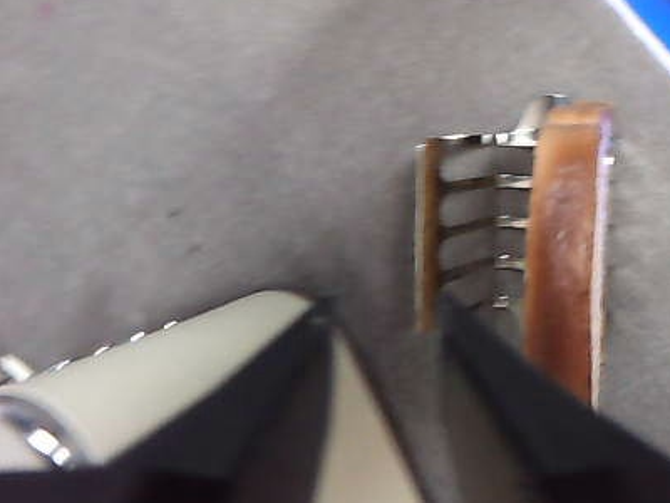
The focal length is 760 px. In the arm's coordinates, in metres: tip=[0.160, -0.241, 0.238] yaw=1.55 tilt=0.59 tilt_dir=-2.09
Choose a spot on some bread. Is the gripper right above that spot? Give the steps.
Bread: pixel (570, 248)
Spot straight below the gripper: (557, 253)
Error right in the picture ≈ 0.003 m
Error up in the picture ≈ 0.001 m
Picture right, in the arm's axes = (cos(yaw), sin(yaw)) = (cos(1.55), sin(1.55)) = (0.021, 1.000)
Picture up, in the arm's axes = (-sin(yaw), cos(yaw)) = (-1.000, 0.021)
Move = error right × picture right + error up × picture up = 0.003 × (0.021, 1.000) + 0.001 × (-1.000, 0.021) = (-0.001, 0.003) m
Target = tip + move = (0.160, -0.241) + (-0.001, 0.003) = (0.159, -0.238) m
Length of the move = √((-0.001)² + 0.003²) = 0.003 m
Lined up (within 0.02 m)? 0.003 < 0.02, so yes
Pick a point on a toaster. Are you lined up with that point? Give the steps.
Toaster: pixel (154, 381)
Spot straight below the gripper: (557, 253)
Error right in the picture ≈ -0.149 m
Error up in the picture ≈ -0.061 m
Picture right, in the arm's axes = (cos(yaw), sin(yaw)) = (cos(1.55), sin(1.55)) = (0.021, 1.000)
Picture up, in the arm's axes = (-sin(yaw), cos(yaw)) = (-1.000, 0.021)
Move = error right × picture right + error up × picture up = -0.149 × (0.021, 1.000) + (-0.061) × (-1.000, 0.021) = (0.058, -0.150) m
Target = tip + move = (0.160, -0.241) + (0.058, -0.150) = (0.218, -0.391) m
Length of the move = √(0.058² + (-0.150)²) = 0.161 m
Lined up (within 0.02 m)? 0.161 ≥ 0.02, so no
